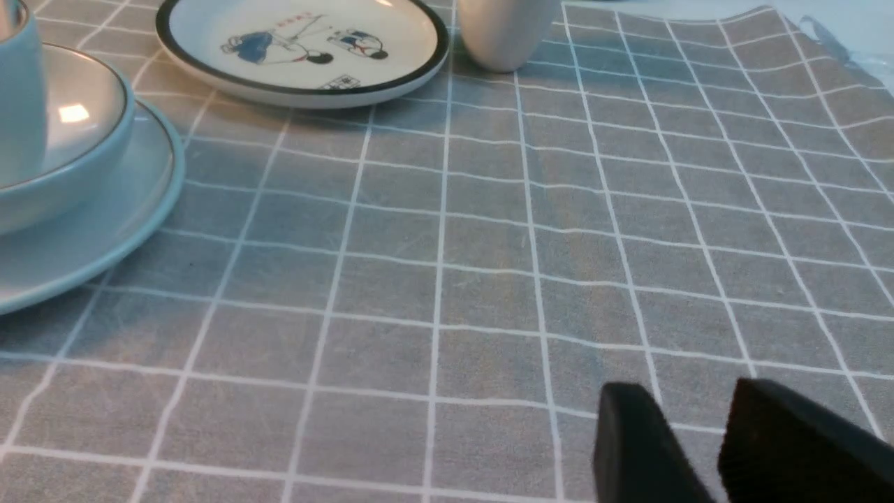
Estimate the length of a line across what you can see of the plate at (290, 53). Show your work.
Real span ≈ 17.2 cm
Opposite edges: (167, 54), (446, 54)
Apparent span = 446 - 167 = 279 px
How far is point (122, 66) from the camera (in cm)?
39.9
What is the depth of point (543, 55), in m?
0.499
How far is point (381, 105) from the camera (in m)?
0.413
